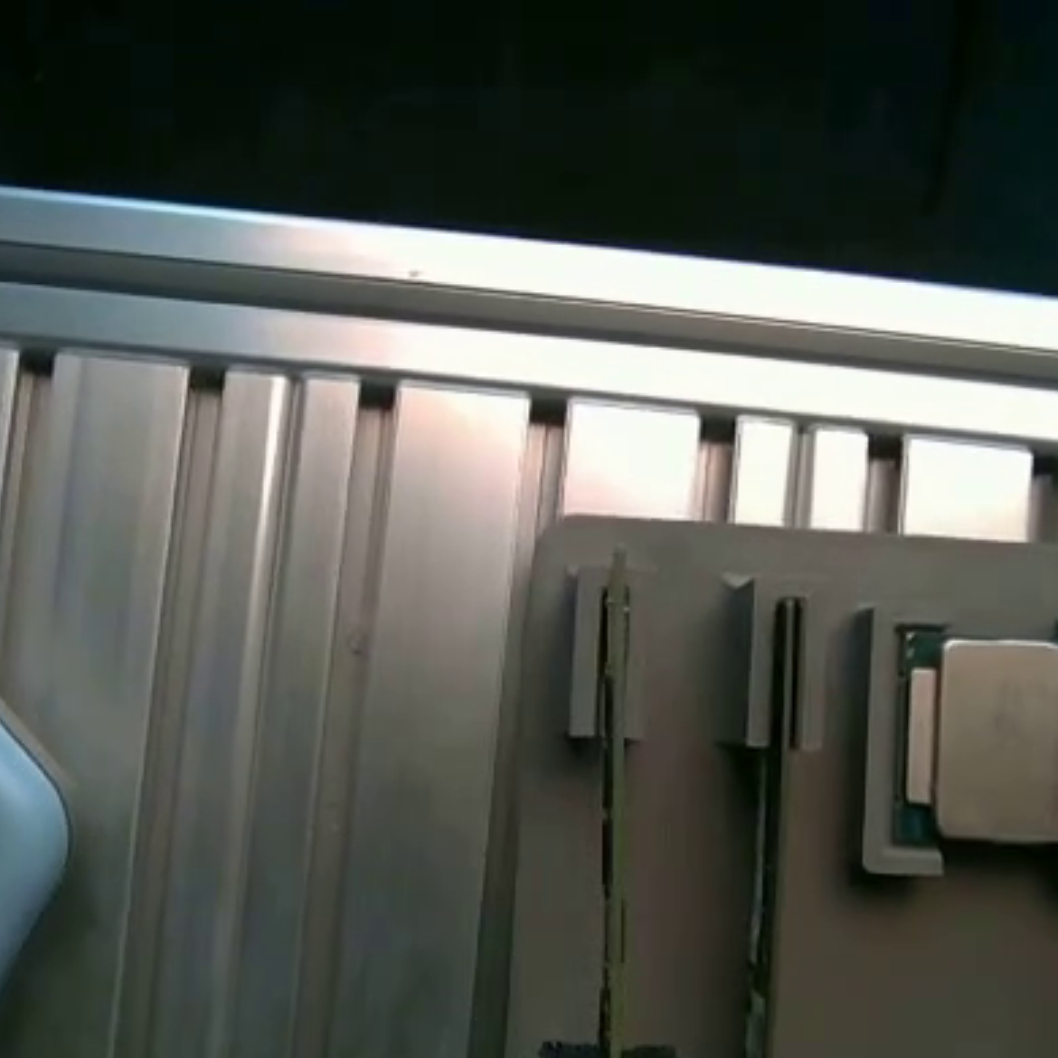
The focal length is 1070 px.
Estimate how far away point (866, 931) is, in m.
0.236
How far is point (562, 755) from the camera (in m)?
0.241
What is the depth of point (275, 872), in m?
0.243
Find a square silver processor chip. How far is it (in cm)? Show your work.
Location: (1026, 706)
Edges: (1013, 641), (1013, 842)
Size in pixels = 842 - 641 = 201 px
Real size ≈ 4.3 cm
Distance from the camera = focal length · real size / size in pixels = 1070 · 4.3 / 201 = 22.9 cm
